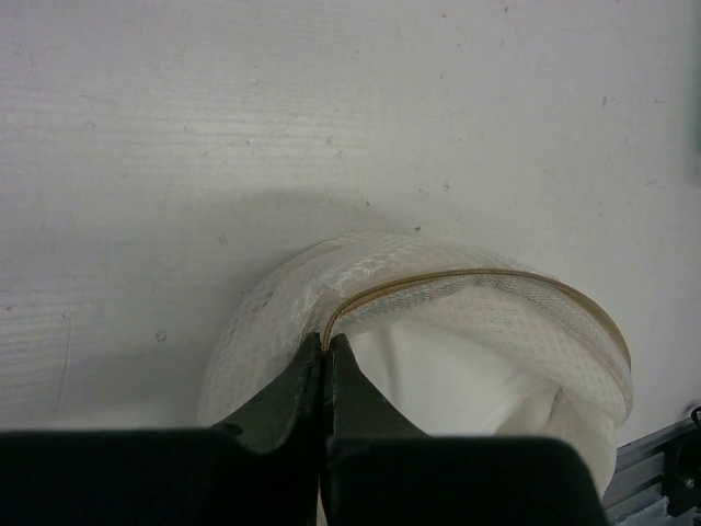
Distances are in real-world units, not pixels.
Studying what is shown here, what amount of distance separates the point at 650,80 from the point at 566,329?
231 mm

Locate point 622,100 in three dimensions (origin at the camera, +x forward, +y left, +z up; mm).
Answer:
(292, -183, 115)

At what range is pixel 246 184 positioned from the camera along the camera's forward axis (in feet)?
0.608

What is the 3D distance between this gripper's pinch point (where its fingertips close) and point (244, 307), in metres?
0.058

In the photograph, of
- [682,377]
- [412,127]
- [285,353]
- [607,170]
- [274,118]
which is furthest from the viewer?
[682,377]

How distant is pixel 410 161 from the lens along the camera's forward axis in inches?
8.70

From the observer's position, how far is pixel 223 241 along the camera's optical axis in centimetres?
18.4

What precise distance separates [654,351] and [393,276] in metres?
0.308

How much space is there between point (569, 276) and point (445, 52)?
0.168 metres

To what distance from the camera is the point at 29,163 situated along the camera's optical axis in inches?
5.91

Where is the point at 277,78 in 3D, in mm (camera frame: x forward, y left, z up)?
(185, 35, 82)

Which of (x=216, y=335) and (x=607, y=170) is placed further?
(x=607, y=170)

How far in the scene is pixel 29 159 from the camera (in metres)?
0.150

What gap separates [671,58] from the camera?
311 mm

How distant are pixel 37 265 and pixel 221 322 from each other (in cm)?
7.1

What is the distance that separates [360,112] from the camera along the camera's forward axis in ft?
0.673

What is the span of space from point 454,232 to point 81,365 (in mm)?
187

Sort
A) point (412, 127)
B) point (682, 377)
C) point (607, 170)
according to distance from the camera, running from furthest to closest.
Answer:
point (682, 377) → point (607, 170) → point (412, 127)

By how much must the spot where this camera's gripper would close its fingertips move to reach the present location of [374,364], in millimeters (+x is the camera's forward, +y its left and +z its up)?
(60, -16, -23)

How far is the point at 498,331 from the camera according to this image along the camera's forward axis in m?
0.189

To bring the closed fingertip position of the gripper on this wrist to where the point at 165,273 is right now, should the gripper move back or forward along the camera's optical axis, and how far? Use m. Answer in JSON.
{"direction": "forward", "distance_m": 0.027}

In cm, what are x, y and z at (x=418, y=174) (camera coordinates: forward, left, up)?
(22.5, -3.2, 4.8)

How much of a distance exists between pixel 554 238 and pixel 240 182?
0.204 m

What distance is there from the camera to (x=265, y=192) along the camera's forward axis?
0.189 meters

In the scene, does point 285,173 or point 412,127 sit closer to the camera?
point 285,173

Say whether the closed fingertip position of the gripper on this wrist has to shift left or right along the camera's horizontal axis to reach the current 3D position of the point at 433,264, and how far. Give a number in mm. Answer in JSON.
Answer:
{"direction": "right", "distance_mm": 39}

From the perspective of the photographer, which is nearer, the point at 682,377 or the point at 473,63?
the point at 473,63
